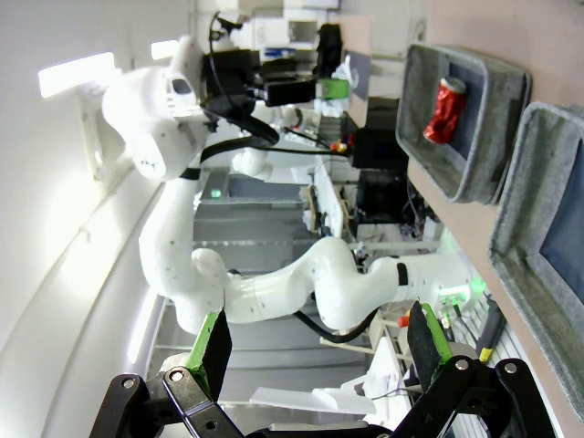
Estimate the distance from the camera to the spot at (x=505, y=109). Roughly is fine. 0.4 m
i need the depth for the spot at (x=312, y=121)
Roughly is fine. 2.0 m
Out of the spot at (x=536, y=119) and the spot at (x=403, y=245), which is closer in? The spot at (x=536, y=119)
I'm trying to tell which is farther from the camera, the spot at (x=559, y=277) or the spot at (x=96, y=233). The spot at (x=96, y=233)
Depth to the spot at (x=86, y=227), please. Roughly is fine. 2.1 m
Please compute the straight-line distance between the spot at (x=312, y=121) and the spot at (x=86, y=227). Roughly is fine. 1.7 m
